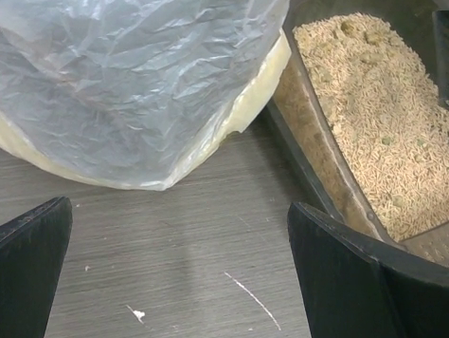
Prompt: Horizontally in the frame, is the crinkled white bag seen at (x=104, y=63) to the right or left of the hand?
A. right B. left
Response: B.

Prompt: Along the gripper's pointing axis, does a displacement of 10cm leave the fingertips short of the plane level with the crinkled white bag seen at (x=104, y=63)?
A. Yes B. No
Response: B.

